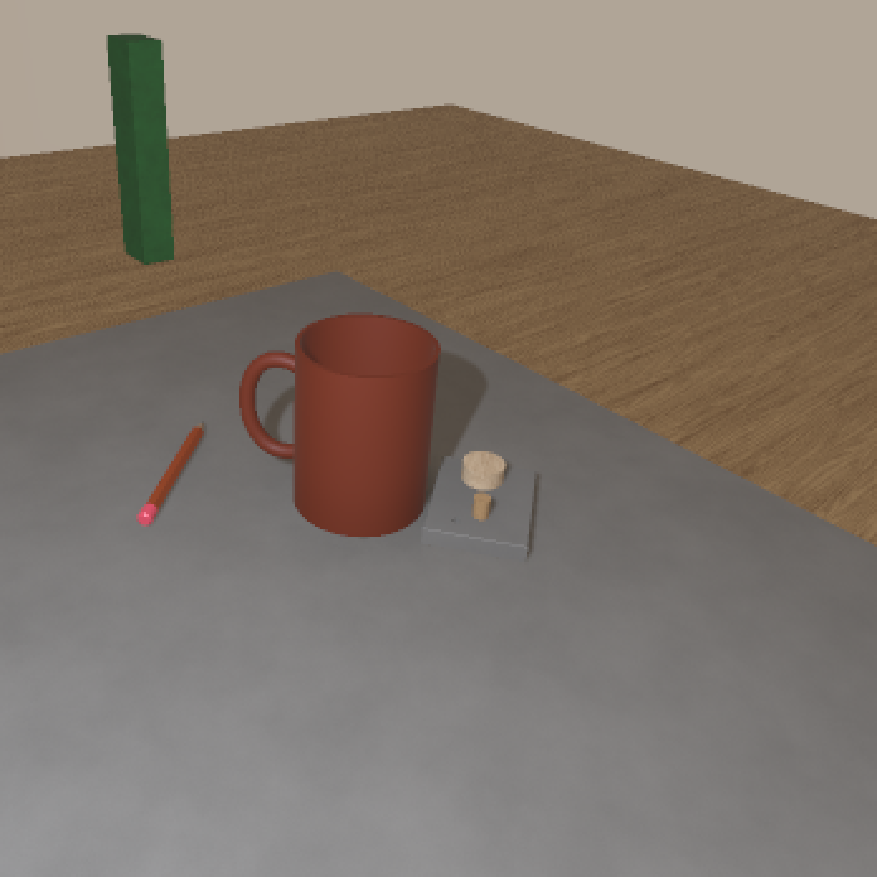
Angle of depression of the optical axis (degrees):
32 deg
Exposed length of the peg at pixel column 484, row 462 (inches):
0.5 inches
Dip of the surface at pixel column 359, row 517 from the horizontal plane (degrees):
90 deg
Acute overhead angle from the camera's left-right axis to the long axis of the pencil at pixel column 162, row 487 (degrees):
86 deg
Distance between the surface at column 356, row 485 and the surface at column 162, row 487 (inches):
5.0 inches
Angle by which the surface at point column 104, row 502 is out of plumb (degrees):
90 deg
